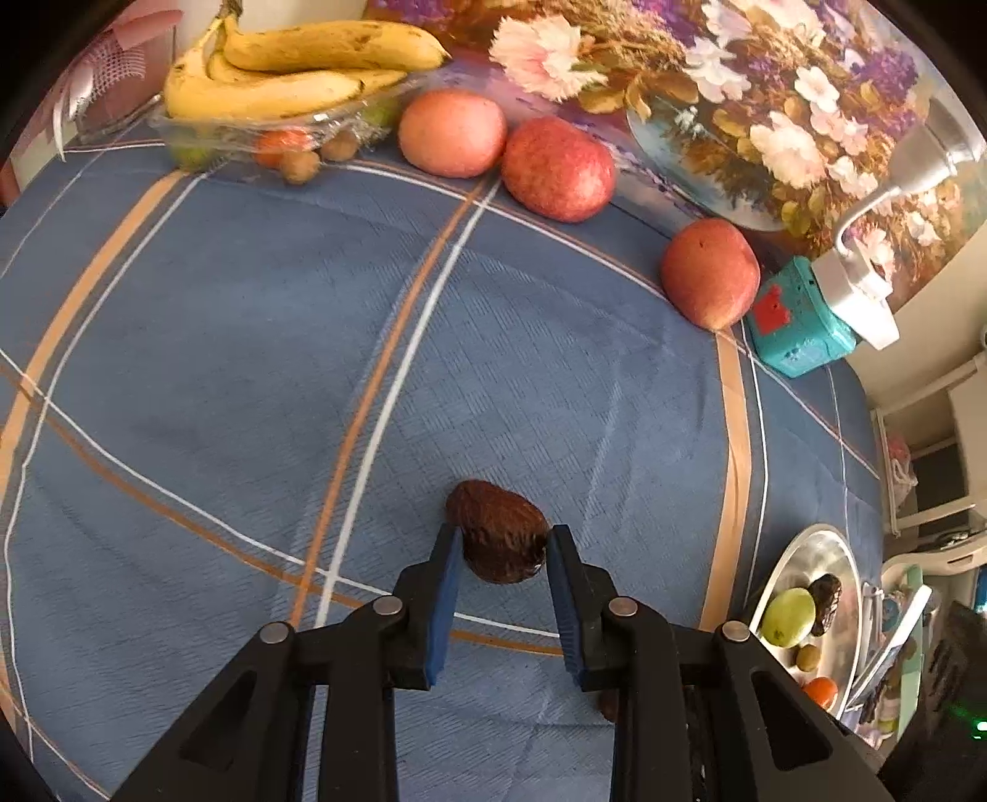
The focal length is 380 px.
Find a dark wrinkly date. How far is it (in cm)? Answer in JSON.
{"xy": [497, 532], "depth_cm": 11.8}
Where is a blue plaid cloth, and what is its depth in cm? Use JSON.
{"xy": [247, 346], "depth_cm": 13.9}
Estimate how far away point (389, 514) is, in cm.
14.1
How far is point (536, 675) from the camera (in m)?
0.138
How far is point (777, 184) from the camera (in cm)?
19.3
